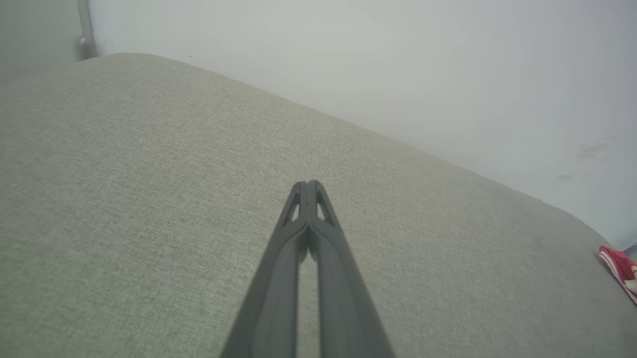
The camera sees the surface at (284, 48) at a depth of 58.4 cm.
The camera sees the surface at (565, 183) at a depth of 70.5 cm.
The camera sees the surface at (371, 144) at a depth of 40.5 cm.
The camera sees the surface at (249, 191) at a depth of 23.7 cm.
The camera sees the surface at (463, 254) at a depth of 27.2 cm.
The camera sees the surface at (96, 329) at a depth of 13.2 cm.
